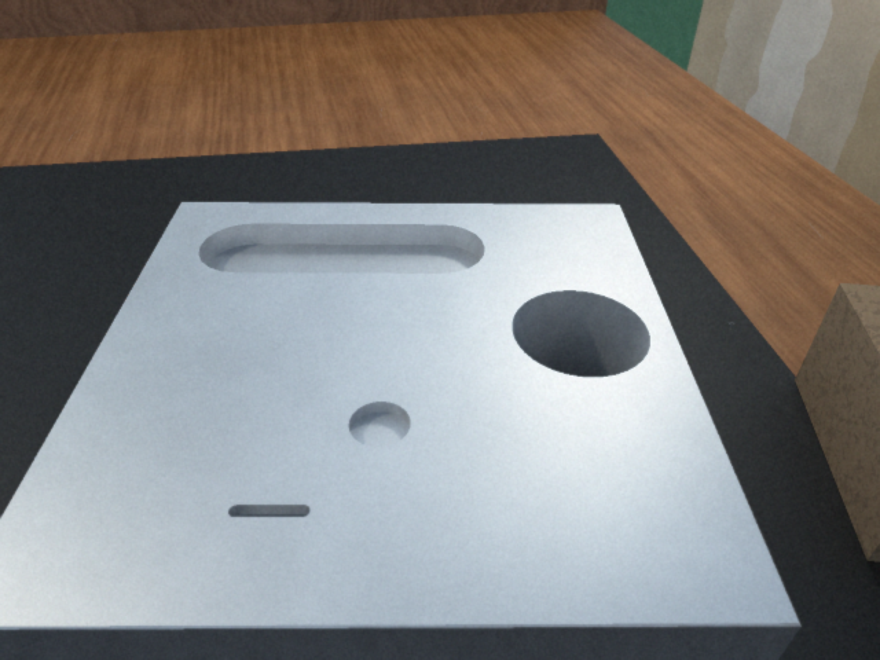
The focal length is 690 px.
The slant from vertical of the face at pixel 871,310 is 90°.
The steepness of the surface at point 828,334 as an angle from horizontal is 90°.
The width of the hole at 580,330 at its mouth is 51 millimeters.
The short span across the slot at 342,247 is 39 millimeters.
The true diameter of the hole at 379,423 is 19 millimeters.
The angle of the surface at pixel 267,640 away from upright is 0°.
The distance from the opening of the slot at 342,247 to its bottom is 11 millimeters.
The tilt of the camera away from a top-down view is 51°.
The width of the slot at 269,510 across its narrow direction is 4 millimeters.
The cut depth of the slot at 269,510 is 4 millimeters.
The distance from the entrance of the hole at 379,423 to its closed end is 5 millimeters.
